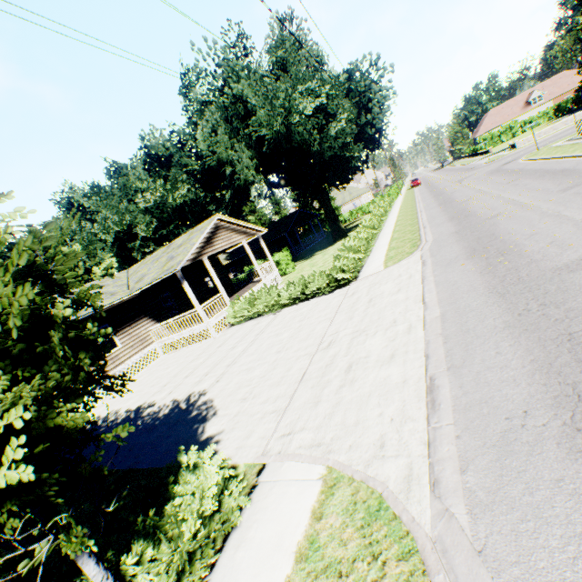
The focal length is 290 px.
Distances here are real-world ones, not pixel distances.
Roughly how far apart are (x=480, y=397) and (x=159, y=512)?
5.19m

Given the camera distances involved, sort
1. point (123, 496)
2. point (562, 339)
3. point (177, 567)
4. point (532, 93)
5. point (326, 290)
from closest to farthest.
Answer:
point (177, 567) < point (562, 339) < point (123, 496) < point (326, 290) < point (532, 93)

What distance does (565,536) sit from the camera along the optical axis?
271 cm

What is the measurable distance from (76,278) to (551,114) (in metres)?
81.3

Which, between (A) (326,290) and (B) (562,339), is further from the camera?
(A) (326,290)

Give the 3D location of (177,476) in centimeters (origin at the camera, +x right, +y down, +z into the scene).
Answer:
(-191, 312, 490)

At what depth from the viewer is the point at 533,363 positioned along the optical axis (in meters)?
4.73

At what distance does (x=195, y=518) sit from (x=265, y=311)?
12.4 m

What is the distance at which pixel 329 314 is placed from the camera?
38.3ft

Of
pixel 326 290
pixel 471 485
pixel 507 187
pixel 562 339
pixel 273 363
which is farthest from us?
pixel 507 187

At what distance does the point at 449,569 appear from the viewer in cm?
288

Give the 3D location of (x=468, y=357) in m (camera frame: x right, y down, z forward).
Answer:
(3.39, 1.27, 5.54)

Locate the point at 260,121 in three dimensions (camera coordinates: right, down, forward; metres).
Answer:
(-2.42, -13.47, 23.11)

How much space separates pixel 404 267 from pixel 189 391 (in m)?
10.1

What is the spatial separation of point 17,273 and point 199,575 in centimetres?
420

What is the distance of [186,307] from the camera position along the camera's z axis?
22.2 m

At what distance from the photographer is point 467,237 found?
12.4m

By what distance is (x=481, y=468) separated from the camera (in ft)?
11.8

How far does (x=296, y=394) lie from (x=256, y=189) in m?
23.8

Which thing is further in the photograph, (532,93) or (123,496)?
(532,93)

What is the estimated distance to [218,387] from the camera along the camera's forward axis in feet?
32.7

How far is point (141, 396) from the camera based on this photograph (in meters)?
13.3

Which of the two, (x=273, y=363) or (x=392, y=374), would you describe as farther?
(x=273, y=363)
